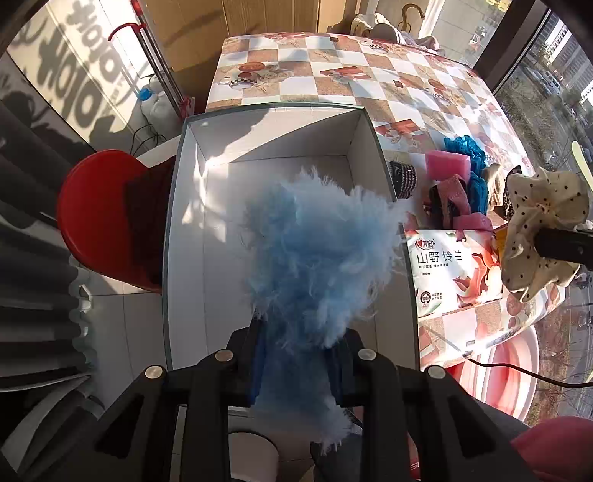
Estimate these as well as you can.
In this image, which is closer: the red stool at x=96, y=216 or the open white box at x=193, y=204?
the open white box
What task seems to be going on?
Moving a fluffy blue item at a box
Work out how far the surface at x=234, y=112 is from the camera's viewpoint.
8.9 inches
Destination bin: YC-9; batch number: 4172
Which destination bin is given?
YC-9
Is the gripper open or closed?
The gripper is closed around the fluffy blue item.
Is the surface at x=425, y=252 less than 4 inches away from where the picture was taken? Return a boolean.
false
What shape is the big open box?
The big open box is rectangular.
